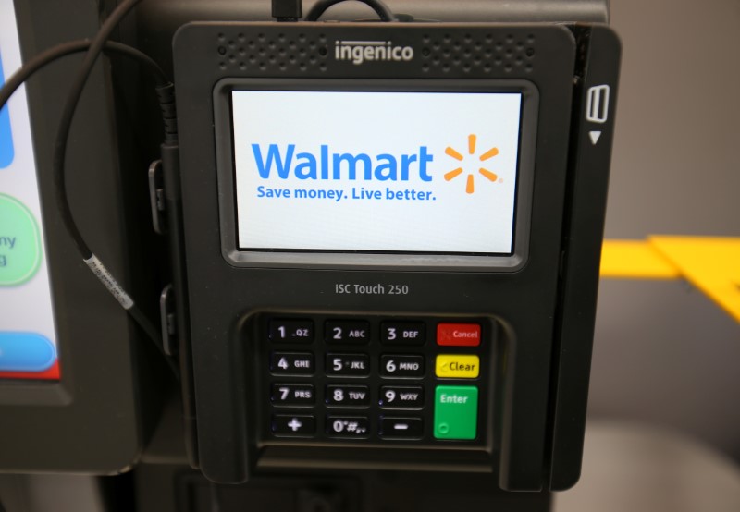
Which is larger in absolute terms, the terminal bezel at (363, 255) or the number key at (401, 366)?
terminal bezel
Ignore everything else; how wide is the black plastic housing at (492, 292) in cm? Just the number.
14.9
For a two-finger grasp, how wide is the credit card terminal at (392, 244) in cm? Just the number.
14.8
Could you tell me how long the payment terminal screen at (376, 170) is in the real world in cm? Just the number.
9.2
